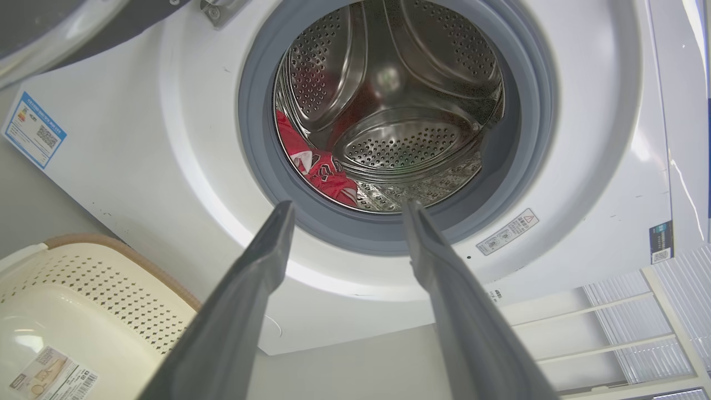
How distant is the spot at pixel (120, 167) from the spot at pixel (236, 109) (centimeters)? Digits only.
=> 19.8
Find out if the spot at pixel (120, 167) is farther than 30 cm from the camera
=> yes
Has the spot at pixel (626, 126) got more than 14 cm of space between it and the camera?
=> yes
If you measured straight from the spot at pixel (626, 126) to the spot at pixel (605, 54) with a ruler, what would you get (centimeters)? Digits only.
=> 7.4
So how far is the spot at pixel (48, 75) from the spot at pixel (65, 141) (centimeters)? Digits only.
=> 9.2
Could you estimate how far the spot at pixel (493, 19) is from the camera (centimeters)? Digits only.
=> 23.8
